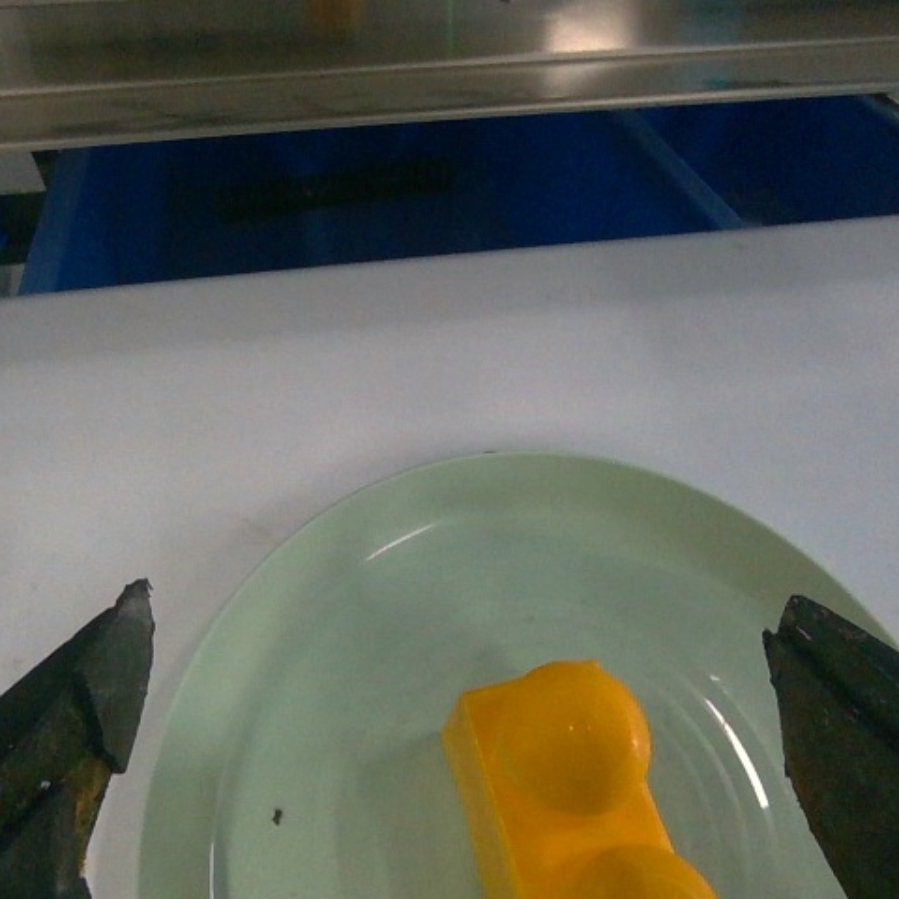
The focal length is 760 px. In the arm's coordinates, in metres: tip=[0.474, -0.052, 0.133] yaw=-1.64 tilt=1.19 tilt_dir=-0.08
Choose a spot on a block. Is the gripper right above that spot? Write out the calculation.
Block: pixel (572, 776)
Where the gripper would land: (427, 808)
Error right in the image ≈ 0.023 m
Error up in the image ≈ -0.006 m, after correcting for the viewing angle (in raw pixels, the point is above the landing spot)
Image right, in the arm's axes = (cos(yaw), sin(yaw)) = (cos(-1.64), sin(-1.64)) = (-0.069, -0.998)
Image up, in the arm's axes = (-sin(yaw), cos(yaw)) = (0.998, -0.069)
Move = error right * image right + error up * image up = 0.023 * (-0.069, -0.998) + (-0.006) * (0.998, -0.069) = (-0.008, -0.023) m
Target = tip + move = (0.474, -0.052) + (-0.008, -0.023) = (0.466, -0.075) m
Distance to move = sqrt((-0.008)^2 + (-0.023)^2) = 0.024 m
Lined up (within 0.02 m)? 0.024 >= 0.02, so no
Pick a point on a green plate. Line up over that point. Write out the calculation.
Green plate: pixel (334, 712)
Where the gripper would land: (427, 808)
Error right in the image ≈ -0.022 m
Error up in the image ≈ 0.023 m
Image right, in the arm's axes = (cos(yaw), sin(yaw)) = (cos(-1.64), sin(-1.64)) = (-0.069, -0.998)
Image up, in the arm's axes = (-sin(yaw), cos(yaw)) = (0.998, -0.069)
Move = error right * image right + error up * image up = -0.022 * (-0.069, -0.998) + 0.023 * (0.998, -0.069) = (0.024, 0.020) m
Target = tip + move = (0.474, -0.052) + (0.024, 0.020) = (0.498, -0.032) m
Distance to move = sqrt(0.024^2 + 0.020^2) = 0.031 m
Lined up before the move (within 0.02 m)? 0.031 >= 0.02, so no
